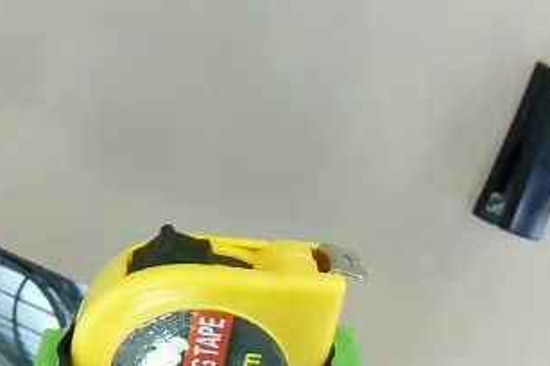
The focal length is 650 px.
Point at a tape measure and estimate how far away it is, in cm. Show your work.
Pixel: (203, 334)
Edges: (74, 336), (325, 365)
Span in the image = √((325 - 74)² + (365 - 336)²) = 253 px
Actual span ≈ 4.9 cm
Depth = focal length · actual span / span in the image = 650 · 4.9 / 253 = 12.6 cm
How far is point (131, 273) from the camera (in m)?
0.12
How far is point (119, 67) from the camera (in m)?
0.43
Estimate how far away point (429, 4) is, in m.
0.40
